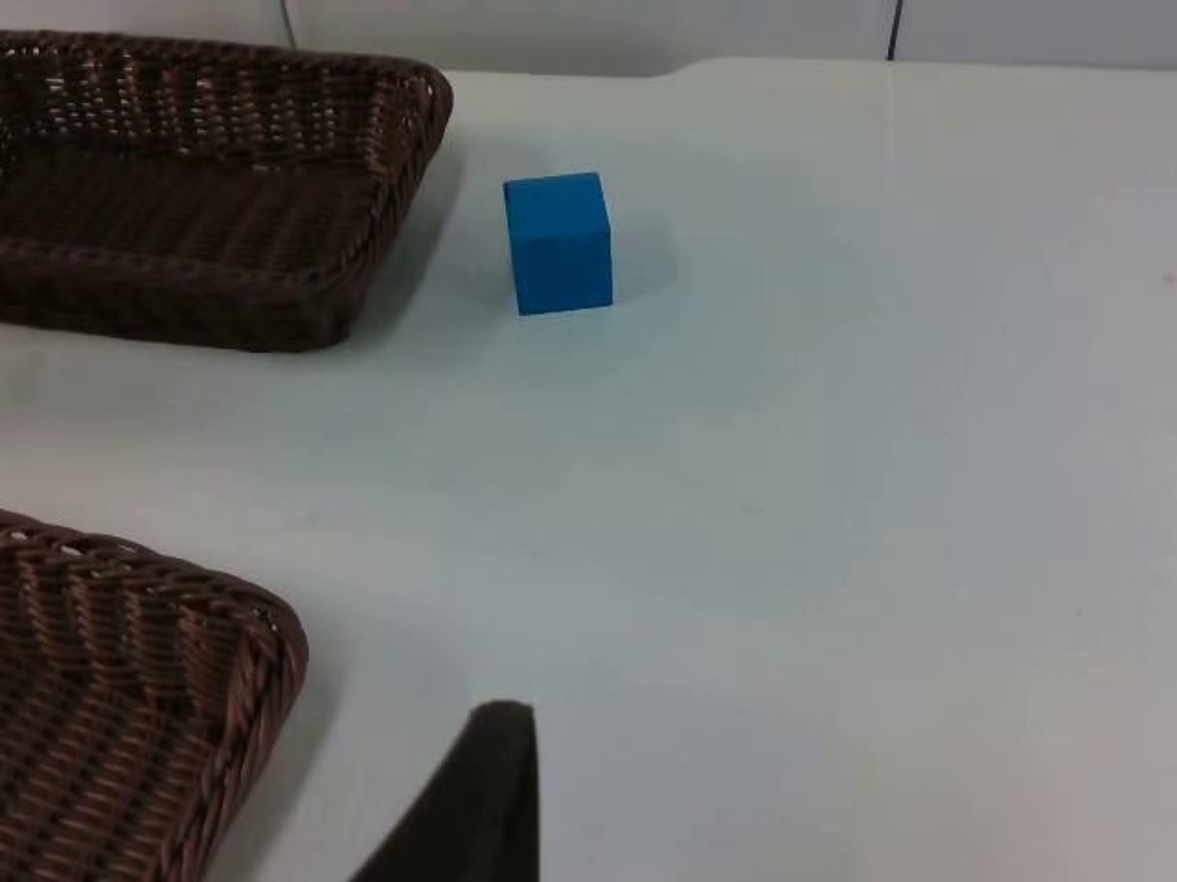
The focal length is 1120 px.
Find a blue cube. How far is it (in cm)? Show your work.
Position in the image: (561, 241)
Edges: (553, 177), (568, 312)
Size in the image = √((568 - 553)² + (312 - 177)²) = 136 px
True size ≈ 6.9 cm
Depth = focal length × true size / size in the image = 1120 × 6.9 / 136 = 56.8 cm
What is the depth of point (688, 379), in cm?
54.5
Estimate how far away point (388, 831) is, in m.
0.405
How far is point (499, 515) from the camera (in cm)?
49.6
